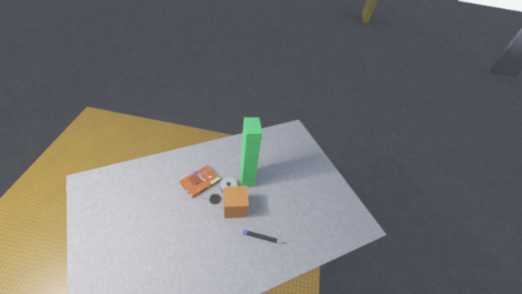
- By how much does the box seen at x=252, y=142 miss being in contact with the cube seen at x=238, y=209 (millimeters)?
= 31
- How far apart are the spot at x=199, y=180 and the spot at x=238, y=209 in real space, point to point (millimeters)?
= 142
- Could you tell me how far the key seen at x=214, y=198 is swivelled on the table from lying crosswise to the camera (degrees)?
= 8
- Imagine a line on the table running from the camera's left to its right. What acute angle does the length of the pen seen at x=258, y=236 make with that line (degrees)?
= 13
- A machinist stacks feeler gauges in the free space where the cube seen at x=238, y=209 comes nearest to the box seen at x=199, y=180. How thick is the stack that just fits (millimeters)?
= 48
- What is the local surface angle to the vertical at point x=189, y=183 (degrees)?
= 89
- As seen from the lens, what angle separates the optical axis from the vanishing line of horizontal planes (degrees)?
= 47
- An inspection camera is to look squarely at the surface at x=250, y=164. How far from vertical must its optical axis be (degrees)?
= 90
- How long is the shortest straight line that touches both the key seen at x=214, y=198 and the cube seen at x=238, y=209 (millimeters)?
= 7
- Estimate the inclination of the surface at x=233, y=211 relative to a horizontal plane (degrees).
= 90
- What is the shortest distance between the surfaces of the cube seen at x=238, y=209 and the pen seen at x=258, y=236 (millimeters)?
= 34
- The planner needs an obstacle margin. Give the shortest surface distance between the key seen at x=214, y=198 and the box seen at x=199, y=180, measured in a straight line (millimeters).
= 7
